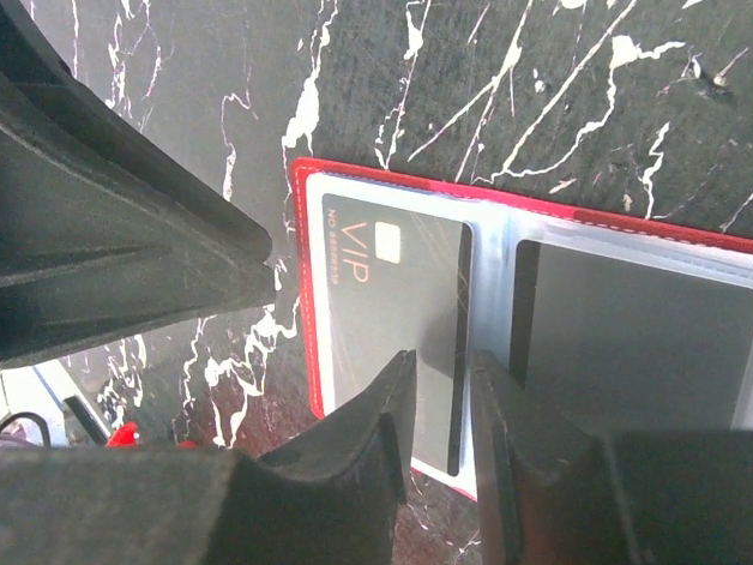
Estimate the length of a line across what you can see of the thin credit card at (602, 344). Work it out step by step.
Physical span: about 5.3 cm
Endpoints: (513, 325), (743, 376)
Span in pixels = sqrt((743 - 513)^2 + (376 - 325)^2) = 236 px
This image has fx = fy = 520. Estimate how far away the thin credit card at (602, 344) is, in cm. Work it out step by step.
Depth = focal length * physical span / span in pixels = 520 * 5.3 / 236 = 11.7 cm
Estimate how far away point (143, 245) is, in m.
0.144
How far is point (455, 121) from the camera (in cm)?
13.8
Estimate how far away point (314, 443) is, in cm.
8.1
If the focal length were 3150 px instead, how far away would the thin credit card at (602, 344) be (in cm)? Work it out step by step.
Depth = focal length * physical span / span in pixels = 3150 * 5.3 / 236 = 70.7 cm
